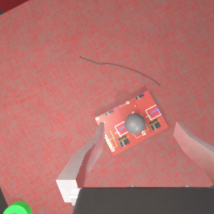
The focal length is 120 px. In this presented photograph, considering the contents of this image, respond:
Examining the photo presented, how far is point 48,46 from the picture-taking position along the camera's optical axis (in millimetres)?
475

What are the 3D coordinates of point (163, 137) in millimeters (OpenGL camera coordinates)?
(206, -108, -389)

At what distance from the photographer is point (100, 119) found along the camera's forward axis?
1.342 feet

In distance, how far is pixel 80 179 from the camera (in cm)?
8.9

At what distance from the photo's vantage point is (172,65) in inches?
15.76

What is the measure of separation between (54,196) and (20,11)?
711mm

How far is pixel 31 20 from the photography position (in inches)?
19.40

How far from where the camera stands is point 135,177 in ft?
1.297

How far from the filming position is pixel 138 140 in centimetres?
38.5

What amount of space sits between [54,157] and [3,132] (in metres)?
0.216

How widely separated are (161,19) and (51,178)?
71.4 centimetres

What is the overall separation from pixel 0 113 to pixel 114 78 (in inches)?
17.56

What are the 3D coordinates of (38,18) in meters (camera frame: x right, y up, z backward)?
(-0.261, 0.346, -0.489)

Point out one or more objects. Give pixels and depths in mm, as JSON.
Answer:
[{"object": "book", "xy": [118, 116], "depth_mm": 400}, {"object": "ball", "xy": [135, 123], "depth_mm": 325}]

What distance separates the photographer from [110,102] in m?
0.426
